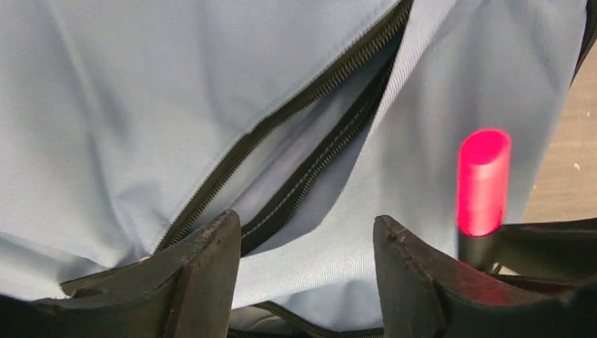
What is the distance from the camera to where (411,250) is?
100 millimetres

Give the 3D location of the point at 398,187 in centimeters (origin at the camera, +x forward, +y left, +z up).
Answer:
(22.2, -5.7, -1.0)

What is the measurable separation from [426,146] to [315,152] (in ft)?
0.20

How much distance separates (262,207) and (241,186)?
0.02 m

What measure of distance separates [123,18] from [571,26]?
197 mm

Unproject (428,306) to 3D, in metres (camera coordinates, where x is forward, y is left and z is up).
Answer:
(0.078, -0.026, -0.028)

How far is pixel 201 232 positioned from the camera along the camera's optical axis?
4.66 inches

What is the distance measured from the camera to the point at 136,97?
0.574ft

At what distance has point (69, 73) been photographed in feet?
0.53

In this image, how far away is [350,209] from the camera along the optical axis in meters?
0.22

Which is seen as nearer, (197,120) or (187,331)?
(187,331)

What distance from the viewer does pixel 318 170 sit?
0.20m

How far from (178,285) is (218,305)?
0.04 metres

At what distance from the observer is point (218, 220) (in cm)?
13.0

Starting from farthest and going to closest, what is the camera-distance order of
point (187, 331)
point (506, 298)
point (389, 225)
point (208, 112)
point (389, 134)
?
point (389, 134)
point (208, 112)
point (389, 225)
point (187, 331)
point (506, 298)

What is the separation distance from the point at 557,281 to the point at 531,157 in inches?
3.45

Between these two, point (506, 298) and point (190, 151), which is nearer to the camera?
point (506, 298)

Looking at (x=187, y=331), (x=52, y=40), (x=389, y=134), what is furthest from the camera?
(x=389, y=134)

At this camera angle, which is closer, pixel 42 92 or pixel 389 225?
pixel 389 225

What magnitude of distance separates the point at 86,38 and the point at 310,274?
0.550ft

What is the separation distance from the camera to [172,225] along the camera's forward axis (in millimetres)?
201

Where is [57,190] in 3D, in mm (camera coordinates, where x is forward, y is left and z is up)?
(177, 107, -10)

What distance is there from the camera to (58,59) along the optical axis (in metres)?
0.16
